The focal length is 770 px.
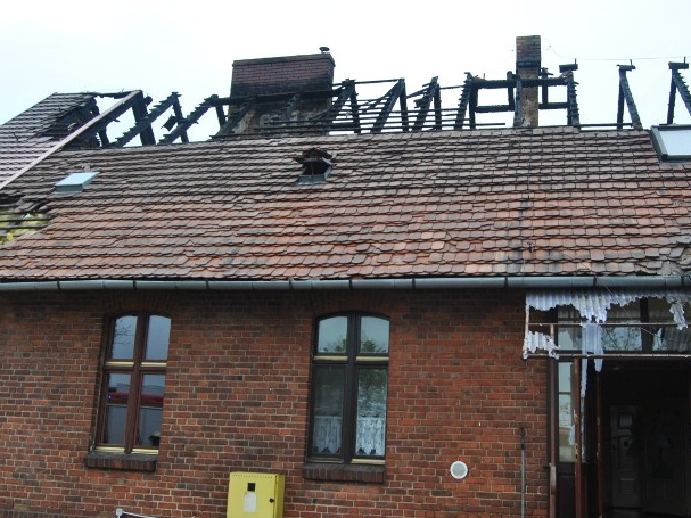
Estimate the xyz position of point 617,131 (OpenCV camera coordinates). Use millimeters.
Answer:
(4478, -2101, 12464)

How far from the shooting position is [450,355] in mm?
8962

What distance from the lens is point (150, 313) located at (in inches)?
408

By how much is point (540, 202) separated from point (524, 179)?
0.90 meters

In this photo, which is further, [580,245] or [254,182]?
[254,182]

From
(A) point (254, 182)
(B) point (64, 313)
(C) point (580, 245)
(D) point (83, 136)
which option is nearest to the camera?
(C) point (580, 245)

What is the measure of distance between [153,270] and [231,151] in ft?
15.1

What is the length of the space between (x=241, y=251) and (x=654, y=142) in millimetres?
6495

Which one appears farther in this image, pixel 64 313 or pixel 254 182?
pixel 254 182

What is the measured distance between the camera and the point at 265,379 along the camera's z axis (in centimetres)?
953

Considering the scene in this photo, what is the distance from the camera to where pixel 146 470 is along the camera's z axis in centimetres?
964

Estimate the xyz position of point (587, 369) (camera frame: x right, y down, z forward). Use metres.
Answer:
(2.80, 1.27, 8.72)

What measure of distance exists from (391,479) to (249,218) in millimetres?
4319

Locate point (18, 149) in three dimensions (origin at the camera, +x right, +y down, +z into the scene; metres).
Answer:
(-6.47, -2.17, 15.71)

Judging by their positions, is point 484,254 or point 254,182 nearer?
point 484,254

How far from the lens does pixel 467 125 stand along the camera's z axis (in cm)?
1739

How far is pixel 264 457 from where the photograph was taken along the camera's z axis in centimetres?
929

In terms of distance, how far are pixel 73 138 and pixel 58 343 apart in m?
6.82

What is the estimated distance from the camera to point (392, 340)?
30.3 feet

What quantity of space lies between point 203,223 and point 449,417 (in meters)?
4.61

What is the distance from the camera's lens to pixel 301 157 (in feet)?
39.7

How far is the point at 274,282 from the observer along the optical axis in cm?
930

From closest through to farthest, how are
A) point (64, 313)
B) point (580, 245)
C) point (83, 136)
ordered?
point (580, 245)
point (64, 313)
point (83, 136)
